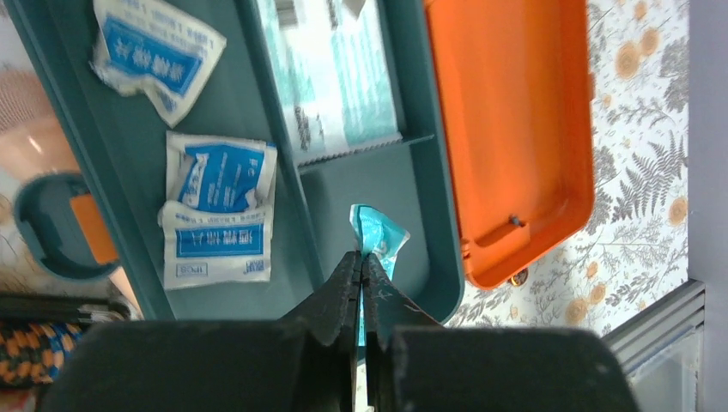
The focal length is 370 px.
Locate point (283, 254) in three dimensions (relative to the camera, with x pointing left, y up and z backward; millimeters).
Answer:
(43, -23, -194)

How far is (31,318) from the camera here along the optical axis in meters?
0.221

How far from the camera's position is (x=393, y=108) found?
0.653ft

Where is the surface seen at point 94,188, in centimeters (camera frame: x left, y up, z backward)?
(10.1, 0.8, -13.6)

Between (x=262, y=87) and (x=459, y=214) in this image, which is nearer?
(x=262, y=87)

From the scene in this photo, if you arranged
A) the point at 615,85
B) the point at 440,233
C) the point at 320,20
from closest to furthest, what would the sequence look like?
the point at 320,20 → the point at 440,233 → the point at 615,85

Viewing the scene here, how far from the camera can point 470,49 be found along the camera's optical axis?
0.235 m

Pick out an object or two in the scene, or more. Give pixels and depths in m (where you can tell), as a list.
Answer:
- light teal sachet (377, 237)
- larger pale packet (330, 77): 0.181 m

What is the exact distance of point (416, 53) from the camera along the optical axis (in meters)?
0.183

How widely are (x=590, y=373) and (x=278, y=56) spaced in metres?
0.175

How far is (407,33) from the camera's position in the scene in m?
0.183

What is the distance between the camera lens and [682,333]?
0.576 metres

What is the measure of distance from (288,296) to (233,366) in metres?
0.176

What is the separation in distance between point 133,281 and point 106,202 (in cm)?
3.3

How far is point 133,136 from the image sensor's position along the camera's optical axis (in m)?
0.159

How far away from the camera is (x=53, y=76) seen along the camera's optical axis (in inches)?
4.88

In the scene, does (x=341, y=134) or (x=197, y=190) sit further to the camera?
(x=341, y=134)

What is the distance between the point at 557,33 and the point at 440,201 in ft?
0.602
